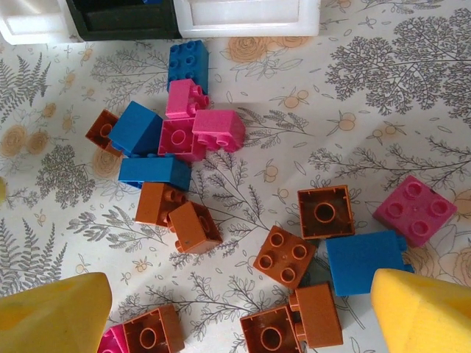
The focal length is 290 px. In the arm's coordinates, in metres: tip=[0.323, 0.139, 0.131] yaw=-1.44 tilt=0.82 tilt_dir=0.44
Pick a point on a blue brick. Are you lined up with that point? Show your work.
Blue brick: at (364, 260)
Going straight down, the gripper lands at: (287, 280)
Offset right in the picture ≈ 0.046 m
Offset up in the picture ≈ 0.009 m
Picture right, in the arm's axes = (cos(yaw), sin(yaw)) = (cos(-1.44), sin(-1.44)) = (0.130, -0.991)
Picture up, in the arm's axes = (-sin(yaw), cos(yaw)) = (0.991, 0.130)
Move = offset right × picture right + offset up × picture up = 0.046 × (0.130, -0.991) + 0.009 × (0.991, 0.130) = (0.015, -0.044) m
New position = tip + move = (0.323, 0.139) + (0.015, -0.044) = (0.338, 0.095) m
Distance to move = √(0.015² + (-0.044)²) = 0.046 m
Lined up (within 0.02 m)? 0.046 ≥ 0.02, so no
